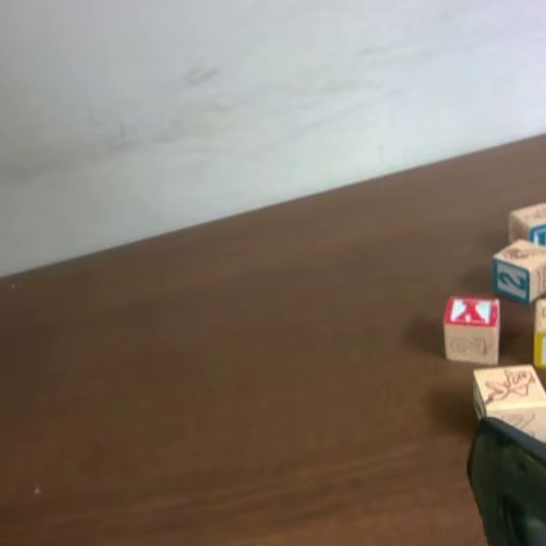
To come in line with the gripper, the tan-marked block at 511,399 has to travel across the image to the left.
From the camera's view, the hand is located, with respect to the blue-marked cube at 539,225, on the left.
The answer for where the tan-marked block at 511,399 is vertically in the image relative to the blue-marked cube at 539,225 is down.
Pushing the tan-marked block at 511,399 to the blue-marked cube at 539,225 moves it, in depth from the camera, farther
